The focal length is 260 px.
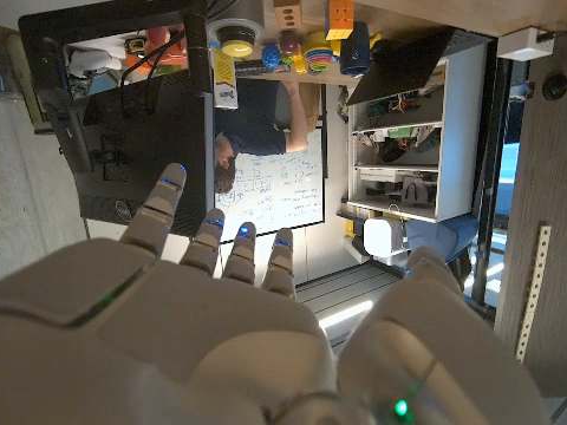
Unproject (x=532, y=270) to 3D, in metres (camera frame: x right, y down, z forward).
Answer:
(1.017, 0.222, 1.042)

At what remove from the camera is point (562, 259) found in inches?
38.24

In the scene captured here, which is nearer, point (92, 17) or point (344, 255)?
point (92, 17)

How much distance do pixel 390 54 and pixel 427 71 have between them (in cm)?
21.7

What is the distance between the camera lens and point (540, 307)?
1056 millimetres

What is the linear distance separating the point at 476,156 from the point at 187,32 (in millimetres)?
1896

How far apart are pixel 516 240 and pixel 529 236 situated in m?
0.04

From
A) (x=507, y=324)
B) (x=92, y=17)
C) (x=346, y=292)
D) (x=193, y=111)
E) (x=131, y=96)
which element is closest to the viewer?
(x=92, y=17)

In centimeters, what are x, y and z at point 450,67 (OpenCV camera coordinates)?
(92.4, -73.7, 144.3)

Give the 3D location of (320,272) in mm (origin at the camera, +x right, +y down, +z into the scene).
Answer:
(396, 586, 2743)

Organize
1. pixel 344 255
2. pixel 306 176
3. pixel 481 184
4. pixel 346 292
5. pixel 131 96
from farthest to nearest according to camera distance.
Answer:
pixel 344 255, pixel 346 292, pixel 306 176, pixel 481 184, pixel 131 96

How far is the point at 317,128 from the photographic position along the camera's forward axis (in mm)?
2136

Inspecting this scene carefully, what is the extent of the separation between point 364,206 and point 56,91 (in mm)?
2248

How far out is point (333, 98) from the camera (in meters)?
2.38

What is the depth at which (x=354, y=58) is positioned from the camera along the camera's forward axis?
68.6cm

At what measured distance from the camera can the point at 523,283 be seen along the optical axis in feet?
3.52

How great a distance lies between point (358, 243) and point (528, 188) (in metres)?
1.76

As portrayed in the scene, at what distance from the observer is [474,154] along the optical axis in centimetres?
167.3

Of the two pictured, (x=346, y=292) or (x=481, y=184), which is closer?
(x=481, y=184)

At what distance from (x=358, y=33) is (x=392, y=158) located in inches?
69.13

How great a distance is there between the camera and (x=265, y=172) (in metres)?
2.01

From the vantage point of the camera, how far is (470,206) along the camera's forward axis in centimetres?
179.2

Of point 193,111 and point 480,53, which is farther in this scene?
point 480,53
